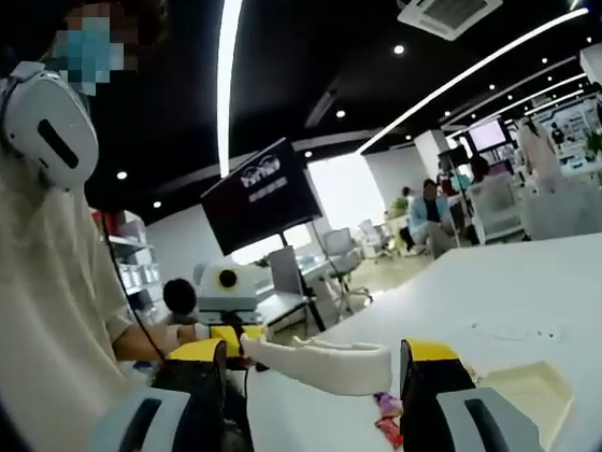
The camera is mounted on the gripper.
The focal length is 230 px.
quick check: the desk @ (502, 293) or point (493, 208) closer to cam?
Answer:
The desk @ (502, 293).
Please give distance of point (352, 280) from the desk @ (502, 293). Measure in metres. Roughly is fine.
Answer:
About 3.62 m.
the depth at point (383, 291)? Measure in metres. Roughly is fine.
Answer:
About 2.87 m.
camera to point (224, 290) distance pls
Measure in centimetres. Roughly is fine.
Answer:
About 26 cm.
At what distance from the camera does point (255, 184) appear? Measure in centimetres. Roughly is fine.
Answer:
About 98 cm.
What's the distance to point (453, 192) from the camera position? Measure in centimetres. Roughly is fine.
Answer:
About 349 cm.
